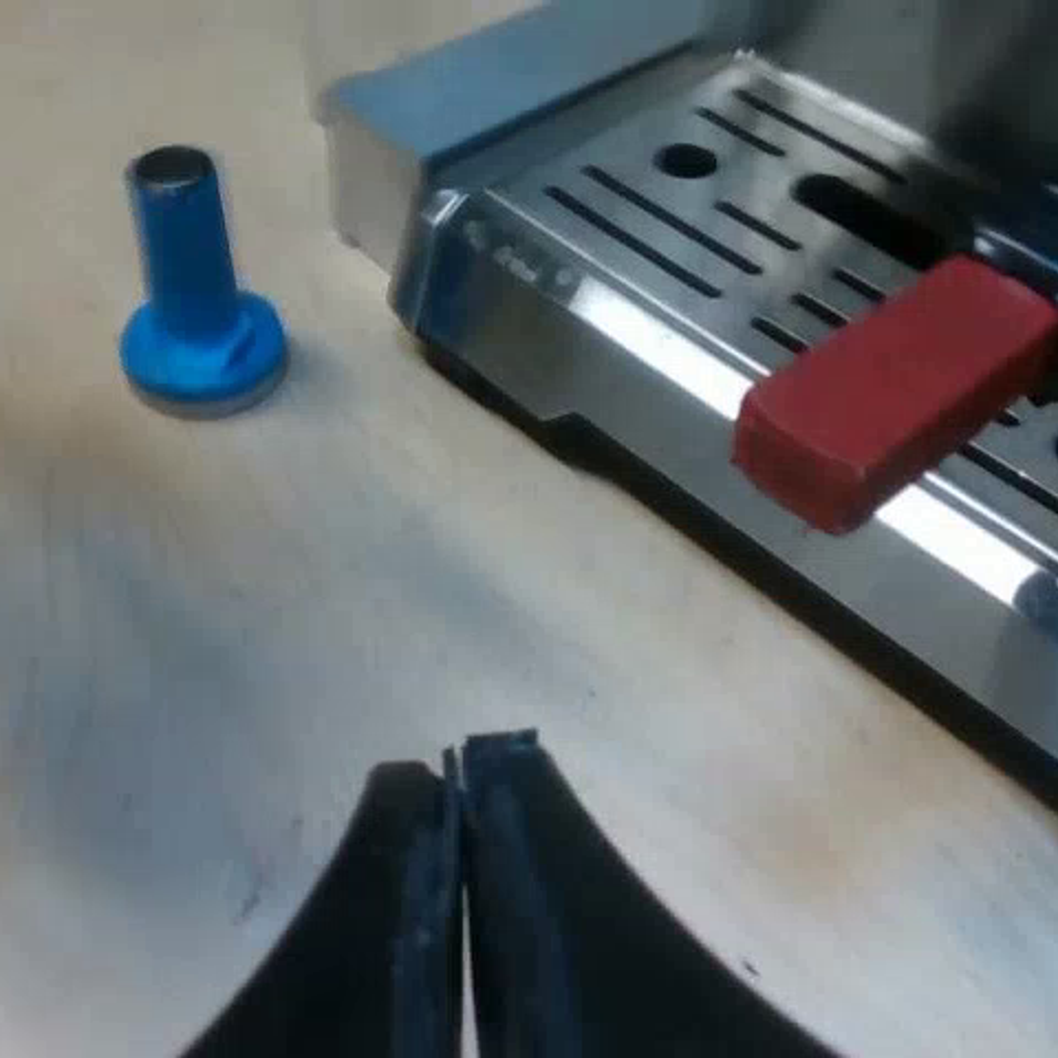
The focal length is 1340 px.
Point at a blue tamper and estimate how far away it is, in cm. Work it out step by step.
Position in the image: (201, 347)
Endpoints: (203, 153), (203, 415)
Apparent size = 415 - 153 = 262 px
Physical size ~ 7.5 cm
Distance from the camera = focal length * physical size / apparent size = 1340 * 7.5 / 262 = 38.4 cm
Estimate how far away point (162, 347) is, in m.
0.403
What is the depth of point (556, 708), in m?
0.336
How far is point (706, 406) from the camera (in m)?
0.334
